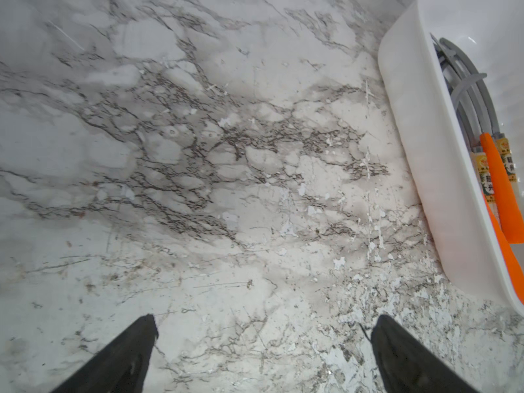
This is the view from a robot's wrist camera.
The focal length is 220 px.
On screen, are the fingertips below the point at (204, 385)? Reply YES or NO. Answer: NO.
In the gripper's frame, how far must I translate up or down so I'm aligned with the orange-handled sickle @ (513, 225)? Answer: 61 millimeters down.
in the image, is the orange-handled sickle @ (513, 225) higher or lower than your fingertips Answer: Higher.
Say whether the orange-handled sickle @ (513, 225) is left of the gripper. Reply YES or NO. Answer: NO.
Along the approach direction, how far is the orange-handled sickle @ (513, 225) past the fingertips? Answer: About 167 millimeters.
